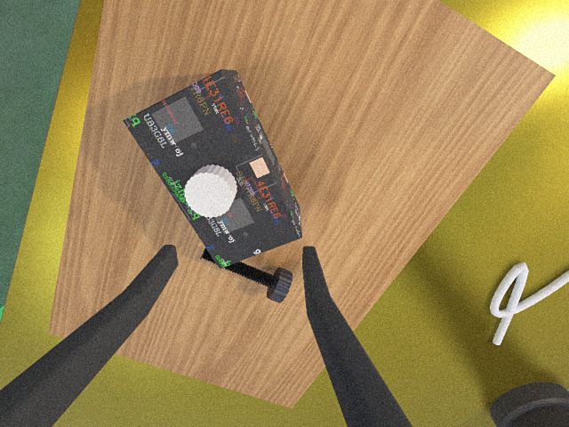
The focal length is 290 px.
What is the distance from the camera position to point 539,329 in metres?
0.297

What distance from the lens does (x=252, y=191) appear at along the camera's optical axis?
0.181 metres

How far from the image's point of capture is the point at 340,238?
0.832 ft

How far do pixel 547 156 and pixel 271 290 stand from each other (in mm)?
238

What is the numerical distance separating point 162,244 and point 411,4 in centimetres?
25.5

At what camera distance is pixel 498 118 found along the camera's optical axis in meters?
0.209

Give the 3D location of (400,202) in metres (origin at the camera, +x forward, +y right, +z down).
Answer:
(0.238, 0.094, -0.009)

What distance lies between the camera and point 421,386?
0.337 meters

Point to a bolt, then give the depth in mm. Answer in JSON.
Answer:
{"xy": [275, 281], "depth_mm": 252}

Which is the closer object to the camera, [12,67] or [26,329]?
[26,329]

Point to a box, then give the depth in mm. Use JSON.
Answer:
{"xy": [228, 143], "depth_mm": 169}

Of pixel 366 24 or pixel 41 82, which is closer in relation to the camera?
pixel 366 24

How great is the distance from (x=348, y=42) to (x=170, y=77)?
122 mm

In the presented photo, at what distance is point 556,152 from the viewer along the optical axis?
0.220 metres

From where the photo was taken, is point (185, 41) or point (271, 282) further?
point (271, 282)

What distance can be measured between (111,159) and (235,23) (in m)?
0.135

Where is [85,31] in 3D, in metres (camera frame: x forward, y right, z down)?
(0.190, -0.129, -0.118)

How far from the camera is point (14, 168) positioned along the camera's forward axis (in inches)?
28.13

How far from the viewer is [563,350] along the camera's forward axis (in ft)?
1.016

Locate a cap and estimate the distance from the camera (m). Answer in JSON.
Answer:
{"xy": [211, 190], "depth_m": 0.165}
